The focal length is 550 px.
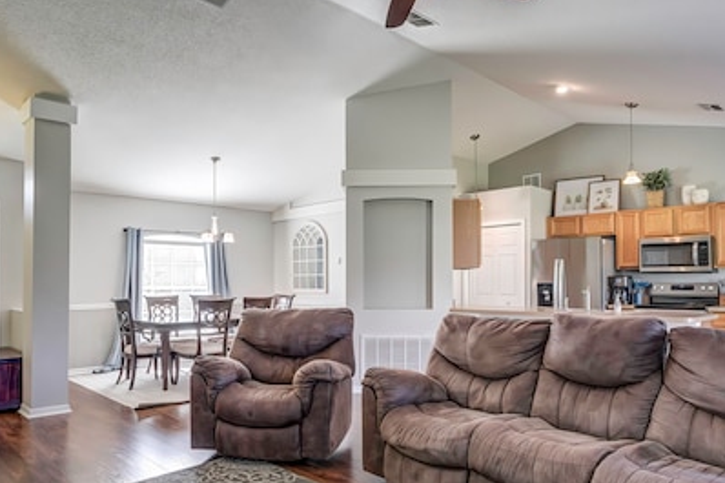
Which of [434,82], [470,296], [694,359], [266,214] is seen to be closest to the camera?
[694,359]

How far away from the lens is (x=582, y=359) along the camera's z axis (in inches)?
111

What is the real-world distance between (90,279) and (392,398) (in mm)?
6336

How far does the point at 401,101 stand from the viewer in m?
5.61

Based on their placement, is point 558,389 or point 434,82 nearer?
point 558,389

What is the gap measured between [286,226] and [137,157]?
3326mm

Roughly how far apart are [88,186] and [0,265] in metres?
1.97

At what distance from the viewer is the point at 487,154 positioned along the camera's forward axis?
8371mm

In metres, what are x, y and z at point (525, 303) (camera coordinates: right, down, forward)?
(2.23, 0.85, 7.32)

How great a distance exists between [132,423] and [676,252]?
630 cm

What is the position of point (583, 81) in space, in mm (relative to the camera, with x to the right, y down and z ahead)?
(2013, -1445, 4920)

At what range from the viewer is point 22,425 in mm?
4622

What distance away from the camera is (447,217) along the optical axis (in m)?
5.44

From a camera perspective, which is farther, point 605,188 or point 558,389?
point 605,188

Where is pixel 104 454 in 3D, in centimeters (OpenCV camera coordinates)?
(-177, 148, 380)

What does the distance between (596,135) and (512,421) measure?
5960mm

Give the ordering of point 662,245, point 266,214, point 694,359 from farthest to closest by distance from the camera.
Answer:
point 266,214, point 662,245, point 694,359

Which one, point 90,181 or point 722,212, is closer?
point 722,212

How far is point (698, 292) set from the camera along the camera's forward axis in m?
6.52

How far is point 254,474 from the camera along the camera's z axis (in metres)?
3.32

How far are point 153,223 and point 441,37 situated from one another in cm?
597

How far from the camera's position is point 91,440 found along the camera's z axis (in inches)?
164

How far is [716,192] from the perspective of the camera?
651 cm
